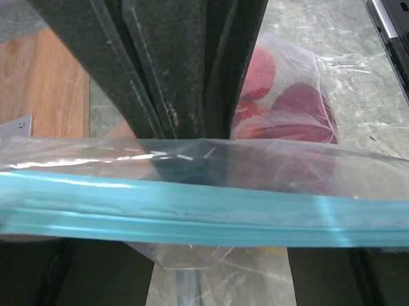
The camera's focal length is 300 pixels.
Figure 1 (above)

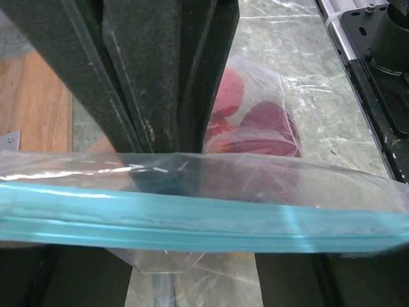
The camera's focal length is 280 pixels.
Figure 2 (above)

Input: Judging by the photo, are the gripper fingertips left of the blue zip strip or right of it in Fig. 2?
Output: Right
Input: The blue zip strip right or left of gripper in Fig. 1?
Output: Left
